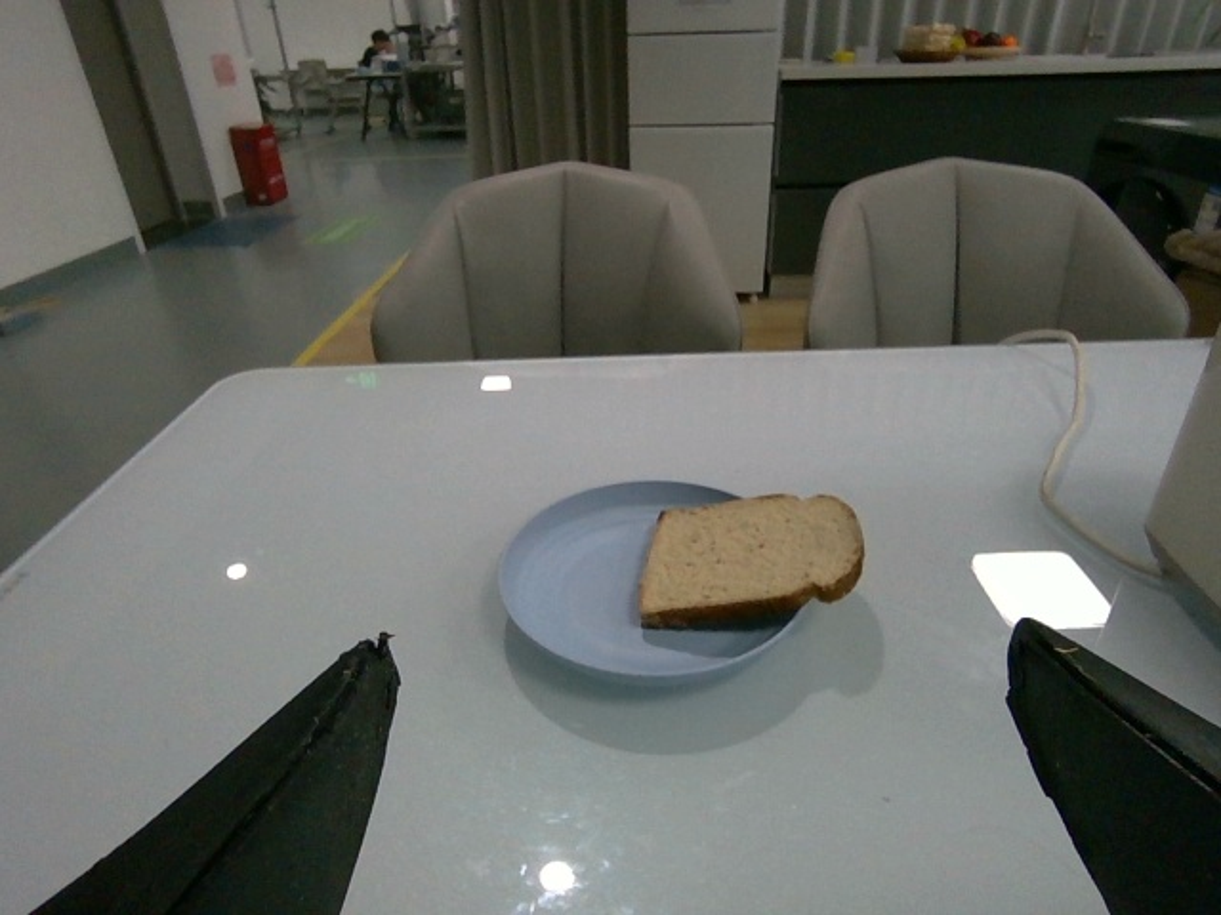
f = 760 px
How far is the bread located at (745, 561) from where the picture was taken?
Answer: 18.5in.
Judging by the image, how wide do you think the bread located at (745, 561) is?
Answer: 5.3in.
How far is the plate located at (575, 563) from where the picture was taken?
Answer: 20.6in.
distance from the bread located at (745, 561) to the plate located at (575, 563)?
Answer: 4.7in.
